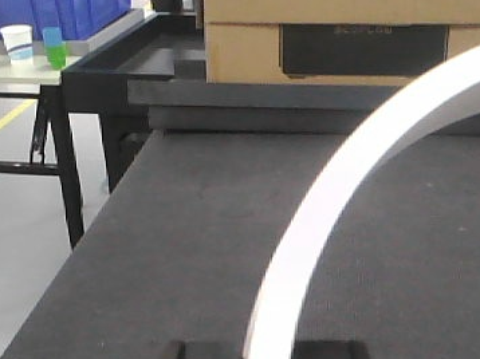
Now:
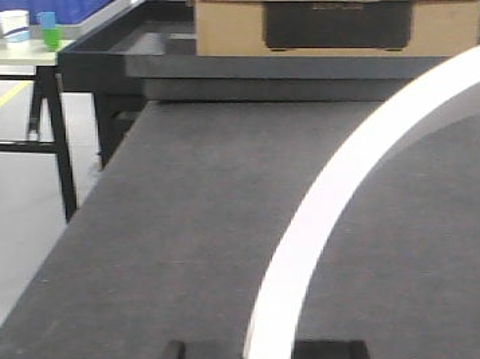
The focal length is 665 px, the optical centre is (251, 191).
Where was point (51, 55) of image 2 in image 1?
[56, 74]
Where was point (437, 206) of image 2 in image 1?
[479, 269]
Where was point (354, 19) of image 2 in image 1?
[381, 44]
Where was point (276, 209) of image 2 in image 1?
hidden
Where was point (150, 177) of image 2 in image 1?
[149, 223]
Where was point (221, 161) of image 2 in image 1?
[230, 204]
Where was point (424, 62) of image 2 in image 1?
hidden
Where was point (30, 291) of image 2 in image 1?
out of view
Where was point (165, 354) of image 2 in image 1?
on the gripper
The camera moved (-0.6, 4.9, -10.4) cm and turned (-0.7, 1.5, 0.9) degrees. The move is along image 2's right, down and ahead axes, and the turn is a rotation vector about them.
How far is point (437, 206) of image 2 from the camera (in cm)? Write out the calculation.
In image 1: (479, 269)
Lens distortion: small
Corrected for the turn = (479, 269) rotated by (0.7, -1.5, -0.9) degrees = (461, 257)
Shift in y = 257 - 206 = 51 px
Pixels from centre = 257 - 191 = 66 px
Depth = (focal length · move down - pixels from centre · move ahead) / shift = (665 · 4.9 - 66 · (-10.4)) / 51 = (3258.5 - (-686.4)) / 51 = 3944.9 / 51 = 77.4 cm
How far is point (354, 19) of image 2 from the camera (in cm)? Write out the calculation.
In image 1: (381, 44)
Lens distortion: small
Corrected for the turn = (381, 44) rotated by (0.7, -1.5, -0.9) degrees = (361, 34)
Shift in y = 34 - 19 = 15 px
Pixels from centre = 34 - 191 = -157 px
Depth = (focal length · move down - pixels from centre · move ahead) / shift = (665 · 4.9 - (-157) · (-10.4)) / 15 = (3258.5 - 1632.8) / 15 = 1625.7 / 15 = 108.4 cm
